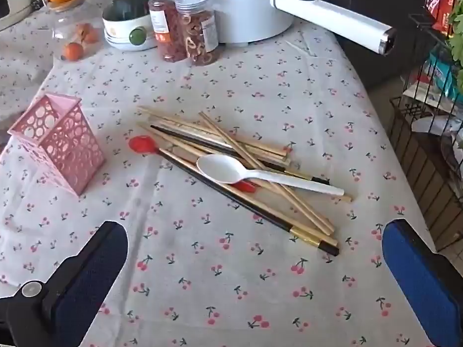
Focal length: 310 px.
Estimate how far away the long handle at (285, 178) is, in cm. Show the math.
Actual span ≈ 10.5 cm
Endpoints: (247, 171), (343, 191)
Span in pixels = sqrt((343 - 247)^2 + (191 - 171)^2) = 98 px
Distance = focal length * actual span / span in pixels = 310 * 10.5 / 98 = 33.2 cm
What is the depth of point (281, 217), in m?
0.299
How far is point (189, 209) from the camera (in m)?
0.316
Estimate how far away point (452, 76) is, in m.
0.382
